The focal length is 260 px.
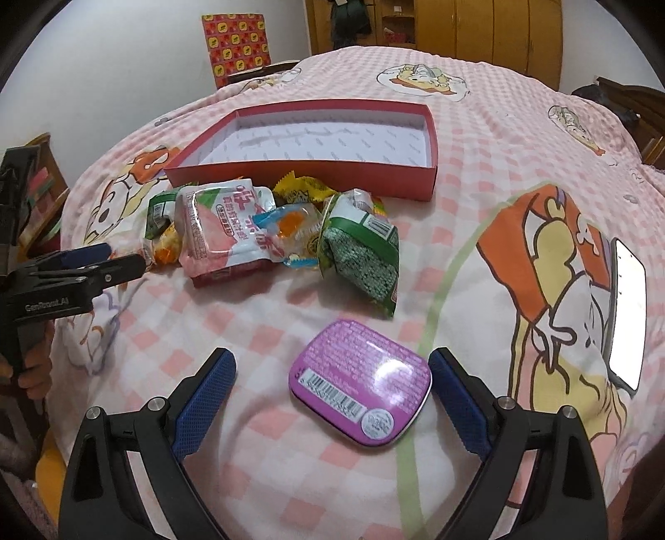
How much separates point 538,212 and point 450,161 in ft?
0.333

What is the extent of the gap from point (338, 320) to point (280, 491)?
87mm

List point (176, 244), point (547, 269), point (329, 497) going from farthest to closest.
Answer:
point (176, 244) > point (547, 269) > point (329, 497)

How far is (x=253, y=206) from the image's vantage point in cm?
16.4

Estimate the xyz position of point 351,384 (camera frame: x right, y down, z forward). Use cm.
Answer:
(0.8, 4.4, 10.2)

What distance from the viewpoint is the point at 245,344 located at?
0.128 meters

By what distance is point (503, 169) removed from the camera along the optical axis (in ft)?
0.669

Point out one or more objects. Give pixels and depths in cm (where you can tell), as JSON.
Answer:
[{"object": "purple tin", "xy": [361, 382], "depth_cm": 10.2}, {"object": "white phone", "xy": [627, 312]}, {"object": "empty red box", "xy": [332, 142], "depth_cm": 25.8}]

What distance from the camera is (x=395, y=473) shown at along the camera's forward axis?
82mm

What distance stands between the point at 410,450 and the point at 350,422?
3.0cm

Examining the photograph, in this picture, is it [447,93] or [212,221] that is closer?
[212,221]

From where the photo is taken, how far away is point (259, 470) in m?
0.085

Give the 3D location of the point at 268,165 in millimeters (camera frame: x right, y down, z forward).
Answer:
(-54, -94, 193)

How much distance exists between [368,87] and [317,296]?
1.900 feet

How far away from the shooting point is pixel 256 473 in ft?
0.274

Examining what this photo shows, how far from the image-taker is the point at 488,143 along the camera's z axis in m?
0.241

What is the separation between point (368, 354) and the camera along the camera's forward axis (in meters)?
0.110

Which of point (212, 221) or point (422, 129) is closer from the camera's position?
point (212, 221)
